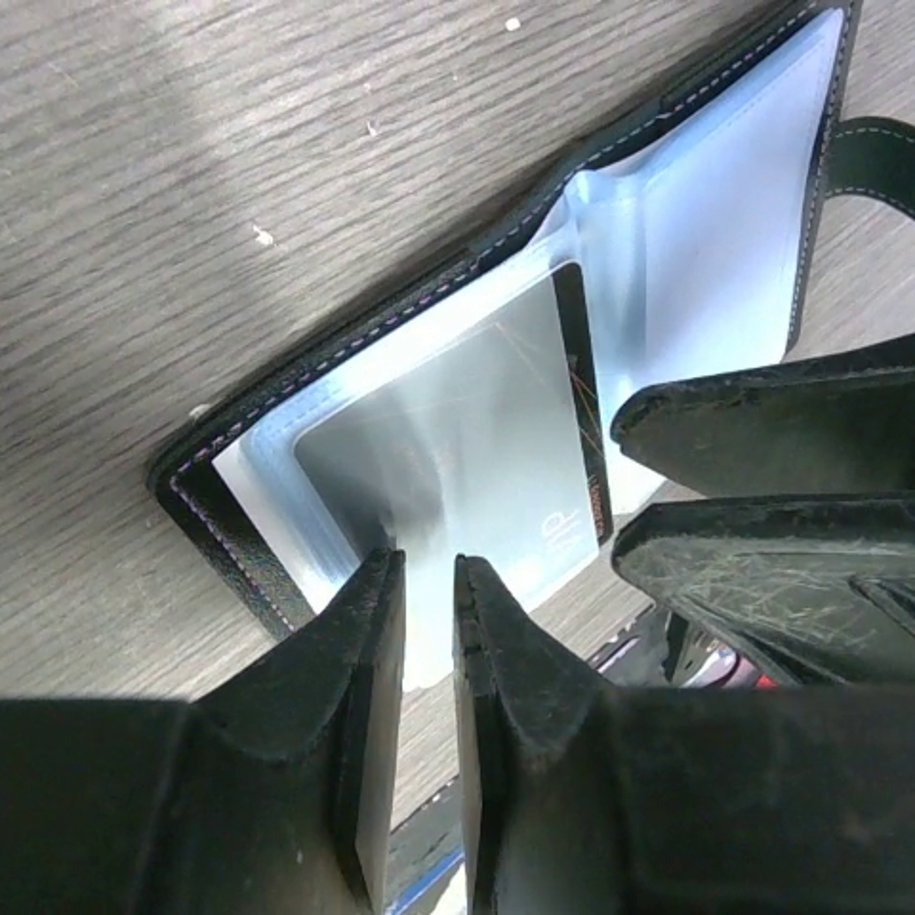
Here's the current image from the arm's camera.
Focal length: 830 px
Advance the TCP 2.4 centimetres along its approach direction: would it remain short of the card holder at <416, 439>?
no

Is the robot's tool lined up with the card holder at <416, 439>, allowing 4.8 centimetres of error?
yes

